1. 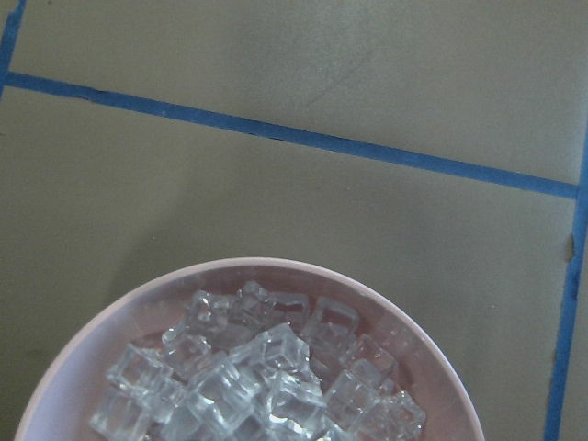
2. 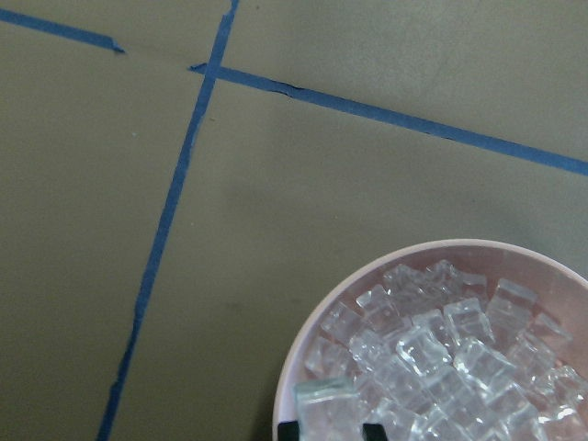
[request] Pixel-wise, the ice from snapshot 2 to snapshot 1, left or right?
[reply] Left.
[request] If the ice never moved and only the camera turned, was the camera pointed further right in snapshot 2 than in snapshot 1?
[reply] No.
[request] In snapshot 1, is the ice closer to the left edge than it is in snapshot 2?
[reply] Yes.
